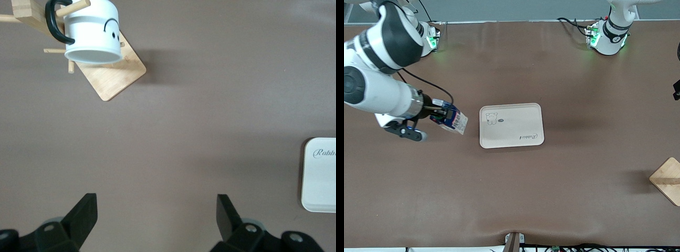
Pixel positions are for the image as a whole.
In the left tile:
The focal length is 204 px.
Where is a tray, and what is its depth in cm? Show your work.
Location: (320, 181)
Edge pixels: (317, 137), (317, 212)
Size in the image = 212 - 137 = 75 px
Real size ~ 22.2 cm
Distance = focal length * real size / size in the image = 204 * 22.2 / 75 = 60.4 cm
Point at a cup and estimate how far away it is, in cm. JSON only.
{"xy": [91, 31], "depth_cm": 31.2}
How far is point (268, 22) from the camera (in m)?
0.563
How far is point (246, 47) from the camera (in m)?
0.573
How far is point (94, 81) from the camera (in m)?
0.601
